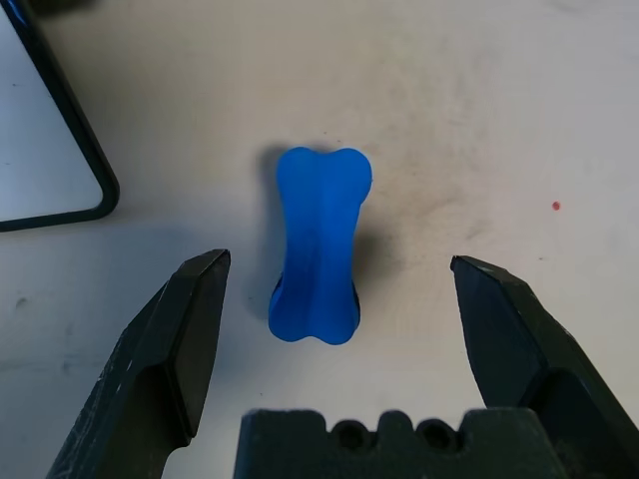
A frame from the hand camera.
distance the point at (426,52) to the blue bone-shaped eraser at pixel (317,250) (centimeters) = 9.5
the point at (99,93)/the point at (198,296) closer to camera = point at (198,296)
the point at (426,52) depth beyond the point at (483,272) (centimeters) = 5.5
